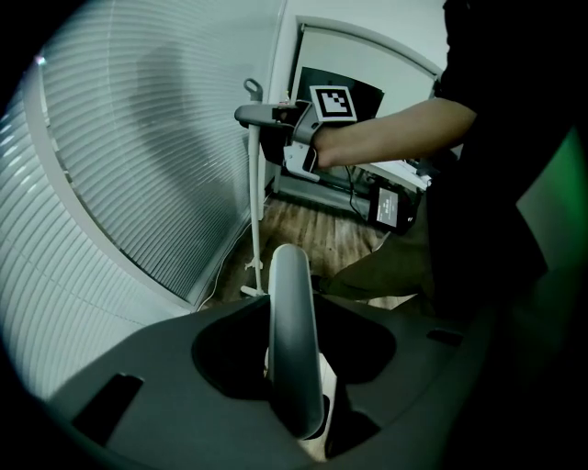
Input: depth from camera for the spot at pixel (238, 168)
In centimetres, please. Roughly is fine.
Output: Maybe 79 cm.
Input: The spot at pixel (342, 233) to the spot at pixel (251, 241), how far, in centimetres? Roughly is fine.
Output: Estimated: 84 cm.
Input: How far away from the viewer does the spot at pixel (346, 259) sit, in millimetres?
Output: Approximately 1107 mm.
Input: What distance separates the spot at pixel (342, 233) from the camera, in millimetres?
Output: I'd say 1292 mm.
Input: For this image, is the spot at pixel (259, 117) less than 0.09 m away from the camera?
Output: No
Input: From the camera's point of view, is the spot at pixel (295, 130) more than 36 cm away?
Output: No
